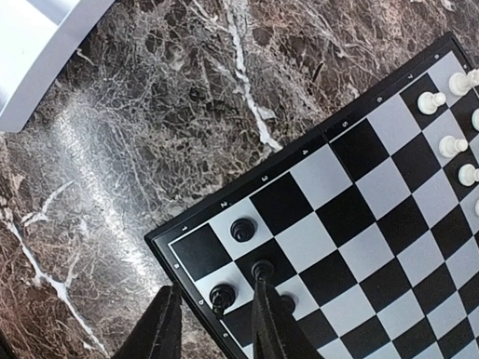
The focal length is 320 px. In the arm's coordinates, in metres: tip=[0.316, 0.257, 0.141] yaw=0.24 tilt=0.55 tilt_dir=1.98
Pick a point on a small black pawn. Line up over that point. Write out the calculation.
Small black pawn: pixel (241, 229)
Where the gripper would land: (234, 234)
Error right in the picture ≈ 0.005 m
Error up in the picture ≈ 0.004 m
Picture right, in the arm's axes = (cos(yaw), sin(yaw)) = (cos(0.24), sin(0.24)) = (0.971, 0.238)
Picture up, in the arm's axes = (-sin(yaw), cos(yaw)) = (-0.238, 0.971)
Move = error right × picture right + error up × picture up = 0.005 × (0.971, 0.238) + 0.004 × (-0.238, 0.971) = (0.004, 0.005) m
New position = tip + move = (0.316, 0.257) + (0.004, 0.005) = (0.320, 0.262) m
Distance to move = √(0.004² + 0.005²) = 0.006 m
Already lined up (within 0.02 m)? 0.006 < 0.02, so yes
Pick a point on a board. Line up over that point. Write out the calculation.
Board: pixel (370, 232)
Where the gripper would land: (234, 234)
Error right in the picture ≈ 0.093 m
Error up in the picture ≈ -0.003 m
Picture right, in the arm's axes = (cos(yaw), sin(yaw)) = (cos(0.24), sin(0.24)) = (0.971, 0.238)
Picture up, in the arm's axes = (-sin(yaw), cos(yaw)) = (-0.238, 0.971)
Move = error right × picture right + error up × picture up = 0.093 × (0.971, 0.238) + (-0.003) × (-0.238, 0.971) = (0.091, 0.019) m
New position = tip + move = (0.316, 0.257) + (0.091, 0.019) = (0.407, 0.276) m
Distance to move = √(0.091² + 0.019²) = 0.093 m
Already lined up (within 0.02 m)? 0.093 ≥ 0.02, so no
